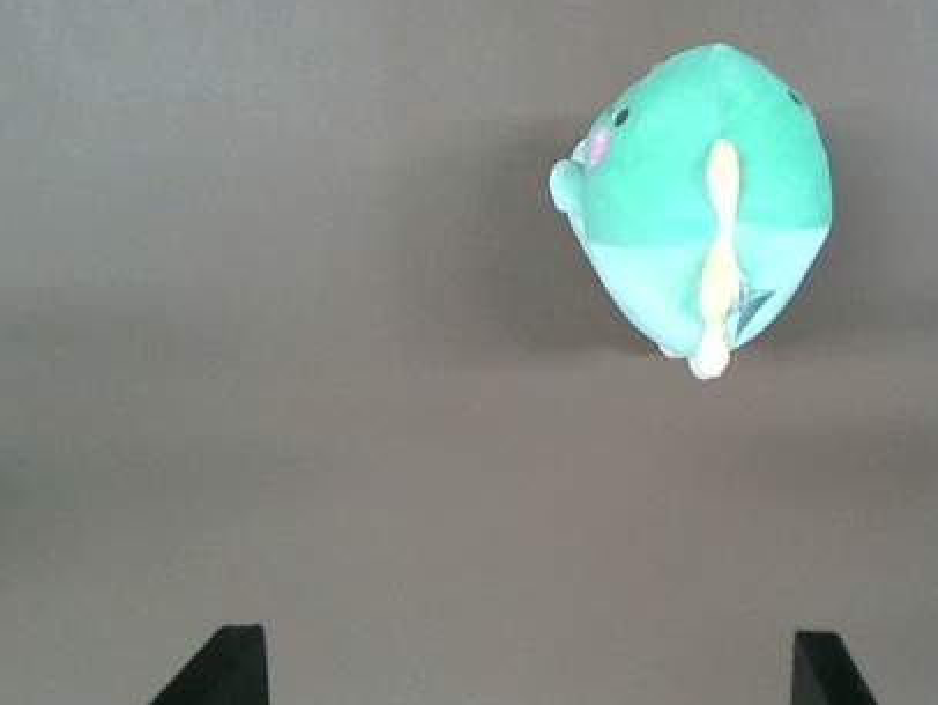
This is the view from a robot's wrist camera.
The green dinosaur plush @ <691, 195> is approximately 0.108 meters in width.
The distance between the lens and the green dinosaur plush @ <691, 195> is 0.336 meters.
